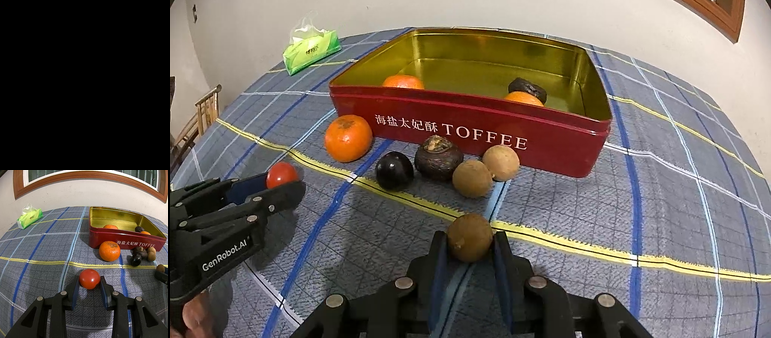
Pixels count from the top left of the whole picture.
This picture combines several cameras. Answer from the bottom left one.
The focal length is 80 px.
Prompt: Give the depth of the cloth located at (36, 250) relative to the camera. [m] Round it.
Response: It's roughly 0.18 metres from the lens.

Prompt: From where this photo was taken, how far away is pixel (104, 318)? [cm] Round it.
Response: I'd say 8 centimetres.

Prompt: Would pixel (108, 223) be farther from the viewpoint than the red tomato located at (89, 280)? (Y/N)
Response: Y

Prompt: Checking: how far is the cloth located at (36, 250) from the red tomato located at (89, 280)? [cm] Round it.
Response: ~16 centimetres

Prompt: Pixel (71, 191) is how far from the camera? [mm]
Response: It's 468 millimetres away.

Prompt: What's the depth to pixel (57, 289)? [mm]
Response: Close to 117 millimetres.

